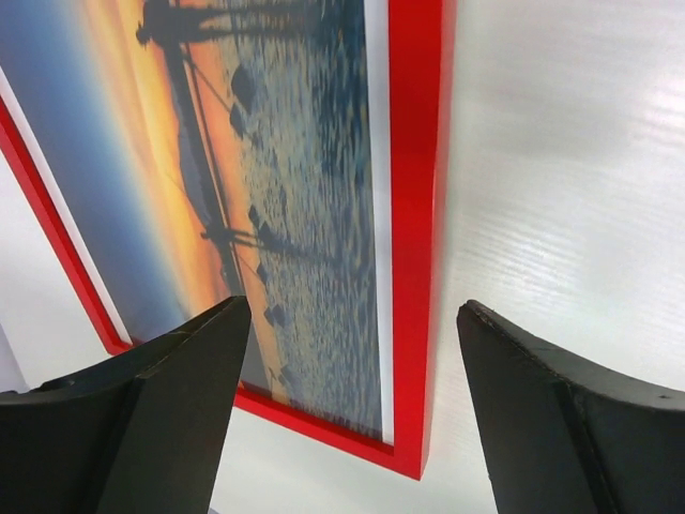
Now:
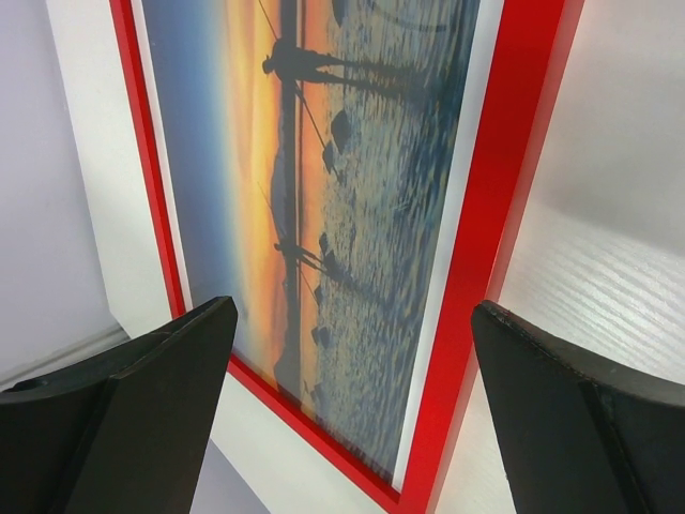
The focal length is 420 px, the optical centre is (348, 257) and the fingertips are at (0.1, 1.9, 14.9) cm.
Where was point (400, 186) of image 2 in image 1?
[320, 132]
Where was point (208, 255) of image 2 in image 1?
[130, 269]
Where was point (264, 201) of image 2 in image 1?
[178, 190]
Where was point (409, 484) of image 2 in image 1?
[399, 433]
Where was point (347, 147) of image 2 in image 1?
[254, 105]
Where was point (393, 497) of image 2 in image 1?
[387, 451]
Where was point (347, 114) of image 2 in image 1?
[246, 68]
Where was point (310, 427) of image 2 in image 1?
[288, 412]
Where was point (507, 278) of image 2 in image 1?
[448, 213]
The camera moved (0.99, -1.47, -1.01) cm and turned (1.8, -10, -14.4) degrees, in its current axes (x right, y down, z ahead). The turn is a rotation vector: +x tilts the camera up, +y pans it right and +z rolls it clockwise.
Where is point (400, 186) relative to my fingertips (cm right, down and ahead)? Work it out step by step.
Match in image 1: (320, 132)
Lens distortion: small
Without the rotation = (320, 132) rotated by (-1.8, 10, 14.4) degrees = (423, 151)
Shift in y = 151 - 186 = -35 px
Pixels from centre = 151 - 257 = -106 px
Depth = (focal length × move down - pixels from centre × move ahead) / shift = (420 × (-1.47) - (-106) × (-1.01)) / (-35) = (-617.4 - 107.06) / (-35) = -724.46 / (-35) = 20.7 cm
Right of the camera = (x - centre x) × depth / focal length = (400 - 348) × 20.7 / 420 = 2.6 cm
Down from the camera = (y - centre y) × depth / focal length = (186 - 257) × 20.7 / 420 = -3.5 cm
Offset = (right, down, depth) - fingertips = (2.6, -3.5, 20.7) - (0.1, 1.9, 14.9) = (2.5, -5.4, 5.8) cm
Between the fingers? no
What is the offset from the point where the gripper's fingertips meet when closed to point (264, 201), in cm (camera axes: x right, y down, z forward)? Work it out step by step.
Match in image 1: (178, 190)
Lens distortion: small
Without the rotation = (178, 190) rotated by (-1.8, 10, 14.4) degrees = (277, 177)
Shift in y = 177 - 201 = -24 px
Pixels from centre = 177 - 257 = -80 px
Depth = (focal length × move down - pixels from centre × move ahead) / shift = (420 × (-1.47) - (-80) × (-1.01)) / (-24) = (-617.4 - 80.8) / (-24) = -698.2 / (-24) = 29.1 cm
Right of the camera = (x - centre x) × depth / focal length = (264 - 348) × 29.1 / 420 = -5.8 cm
Down from the camera = (y - centre y) × depth / focal length = (201 - 257) × 29.1 / 420 = -3.9 cm
Offset = (right, down, depth) - fingertips = (-5.8, -3.9, 29.1) - (0.1, 1.9, 14.9) = (-5.9, -5.8, 14.2) cm
Between the fingers? no
